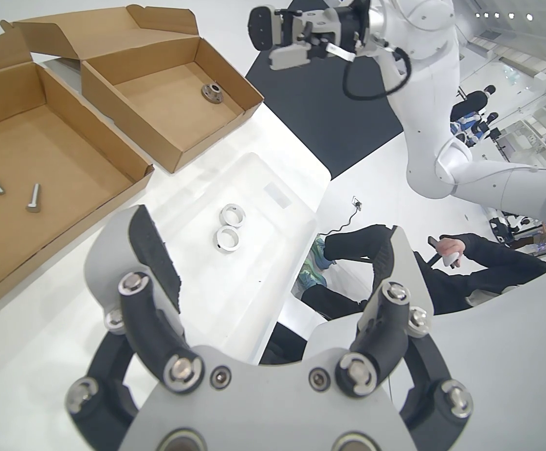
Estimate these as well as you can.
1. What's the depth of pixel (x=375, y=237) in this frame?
Somewhere near 116.6 cm.
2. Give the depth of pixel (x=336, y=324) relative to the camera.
48.2 cm or so.
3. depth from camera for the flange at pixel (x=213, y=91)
54.2 cm, roughly.
